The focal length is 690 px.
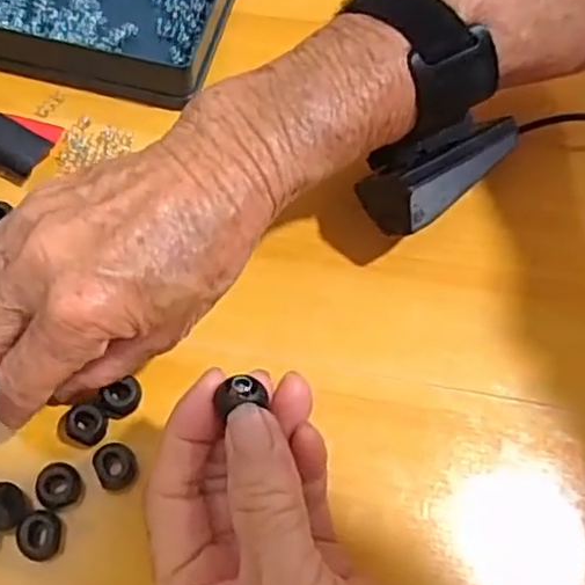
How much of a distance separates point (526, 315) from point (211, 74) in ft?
0.65

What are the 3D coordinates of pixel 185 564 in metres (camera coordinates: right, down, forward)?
(-0.036, 0.088, 0.232)

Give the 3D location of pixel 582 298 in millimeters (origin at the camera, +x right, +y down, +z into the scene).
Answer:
(123, 0, 344)

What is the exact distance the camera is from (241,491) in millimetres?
226

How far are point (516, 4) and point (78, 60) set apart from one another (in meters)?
0.21

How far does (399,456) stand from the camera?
0.31 metres

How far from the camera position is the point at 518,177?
1.193ft

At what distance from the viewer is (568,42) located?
294 millimetres

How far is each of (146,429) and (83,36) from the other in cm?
22.0

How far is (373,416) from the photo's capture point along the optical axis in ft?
1.02

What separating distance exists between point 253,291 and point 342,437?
2.91 inches

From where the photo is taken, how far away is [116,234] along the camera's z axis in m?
0.23

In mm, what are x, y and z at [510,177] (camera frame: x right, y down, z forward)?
(101, -57, 362)

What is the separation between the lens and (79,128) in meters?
0.35

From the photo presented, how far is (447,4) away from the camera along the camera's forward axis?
0.27 m

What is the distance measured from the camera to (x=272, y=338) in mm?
319

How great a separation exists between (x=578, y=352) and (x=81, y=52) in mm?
271

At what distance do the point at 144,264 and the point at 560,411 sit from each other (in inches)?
7.41
